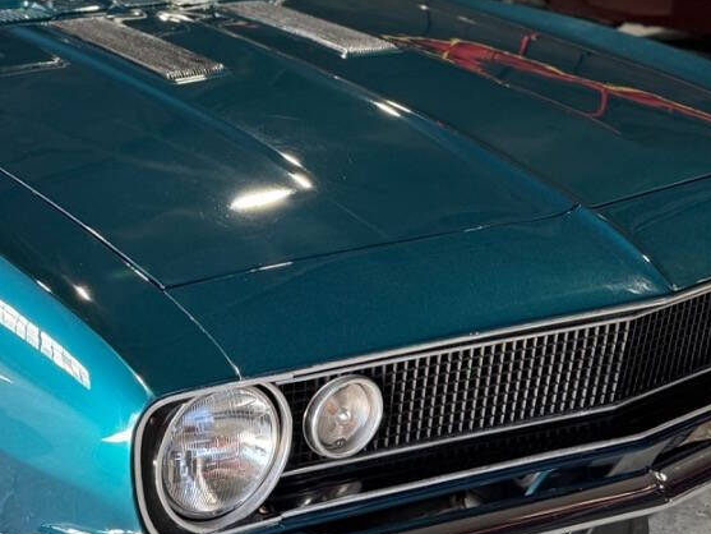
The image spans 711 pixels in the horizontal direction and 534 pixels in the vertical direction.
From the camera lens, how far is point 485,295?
2240 millimetres

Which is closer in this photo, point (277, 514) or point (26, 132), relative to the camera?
point (277, 514)

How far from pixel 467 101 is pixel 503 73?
0.71ft

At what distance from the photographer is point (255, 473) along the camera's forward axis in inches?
82.0

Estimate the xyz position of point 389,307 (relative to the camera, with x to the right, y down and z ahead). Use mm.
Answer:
(45, 54, 2167)

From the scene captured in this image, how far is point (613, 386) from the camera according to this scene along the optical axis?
2.42 metres

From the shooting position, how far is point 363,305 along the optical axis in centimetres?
216

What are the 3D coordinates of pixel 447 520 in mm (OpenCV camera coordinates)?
(124, 348, 2223)

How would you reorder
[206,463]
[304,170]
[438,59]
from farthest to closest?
[438,59]
[304,170]
[206,463]

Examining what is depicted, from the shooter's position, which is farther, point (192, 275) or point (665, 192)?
point (665, 192)

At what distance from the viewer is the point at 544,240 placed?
2363mm

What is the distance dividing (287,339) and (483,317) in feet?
0.99

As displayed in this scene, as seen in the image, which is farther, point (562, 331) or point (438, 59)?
point (438, 59)

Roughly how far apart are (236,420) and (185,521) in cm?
15

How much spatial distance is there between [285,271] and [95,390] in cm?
35

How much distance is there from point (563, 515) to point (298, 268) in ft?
1.70

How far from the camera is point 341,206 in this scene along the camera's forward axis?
2366 mm

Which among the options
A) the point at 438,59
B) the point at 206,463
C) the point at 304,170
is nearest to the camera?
the point at 206,463

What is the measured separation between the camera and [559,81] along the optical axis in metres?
2.99

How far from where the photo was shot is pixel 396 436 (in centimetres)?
225

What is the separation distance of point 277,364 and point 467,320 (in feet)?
1.01

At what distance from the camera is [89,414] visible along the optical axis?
196 centimetres

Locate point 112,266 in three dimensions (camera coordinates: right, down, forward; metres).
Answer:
(-0.33, 0.00, 2.13)
